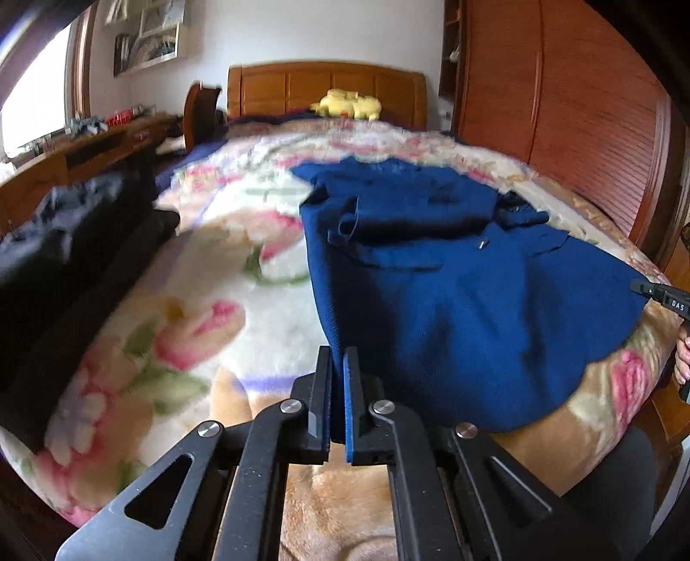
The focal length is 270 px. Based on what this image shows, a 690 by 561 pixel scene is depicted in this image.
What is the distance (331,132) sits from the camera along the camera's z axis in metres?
1.085

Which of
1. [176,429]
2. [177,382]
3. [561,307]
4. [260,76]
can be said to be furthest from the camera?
[260,76]

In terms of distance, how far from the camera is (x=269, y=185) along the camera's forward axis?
1.503 feet

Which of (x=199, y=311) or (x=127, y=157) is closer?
(x=199, y=311)

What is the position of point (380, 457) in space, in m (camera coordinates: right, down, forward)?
(0.011, 0.045, 0.062)

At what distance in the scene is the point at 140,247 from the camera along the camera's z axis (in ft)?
0.767

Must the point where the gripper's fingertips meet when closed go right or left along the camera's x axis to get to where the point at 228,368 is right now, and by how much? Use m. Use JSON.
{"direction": "left", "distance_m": 0.067}

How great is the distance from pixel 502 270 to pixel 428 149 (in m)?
0.901

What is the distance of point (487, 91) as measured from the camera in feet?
3.128

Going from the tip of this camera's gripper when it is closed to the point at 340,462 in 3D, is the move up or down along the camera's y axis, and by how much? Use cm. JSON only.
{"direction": "down", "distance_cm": 4.6}

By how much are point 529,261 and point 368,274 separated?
0.575ft

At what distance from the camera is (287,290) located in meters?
0.224

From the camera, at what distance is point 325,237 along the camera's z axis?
0.773ft

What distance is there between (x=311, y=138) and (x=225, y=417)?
1061 millimetres

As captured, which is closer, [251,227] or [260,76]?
[251,227]

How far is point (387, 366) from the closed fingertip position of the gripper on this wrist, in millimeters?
36

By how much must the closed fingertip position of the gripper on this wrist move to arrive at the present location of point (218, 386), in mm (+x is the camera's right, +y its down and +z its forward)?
(-70, 21, 8)

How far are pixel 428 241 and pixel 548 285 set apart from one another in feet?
0.461

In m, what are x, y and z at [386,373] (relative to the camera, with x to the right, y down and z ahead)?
(0.028, 0.047, 0.147)

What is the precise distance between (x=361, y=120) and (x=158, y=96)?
140.6cm

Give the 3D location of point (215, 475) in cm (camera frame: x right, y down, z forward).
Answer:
(-3.2, 4.8, 5.2)

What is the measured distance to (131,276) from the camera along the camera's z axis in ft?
0.715

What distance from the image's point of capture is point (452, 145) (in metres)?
1.032

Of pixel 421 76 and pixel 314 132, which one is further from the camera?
pixel 421 76

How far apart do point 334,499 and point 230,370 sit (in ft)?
0.313

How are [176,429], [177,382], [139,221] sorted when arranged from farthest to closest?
[139,221] > [177,382] > [176,429]

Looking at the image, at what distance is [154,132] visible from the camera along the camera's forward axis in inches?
40.48
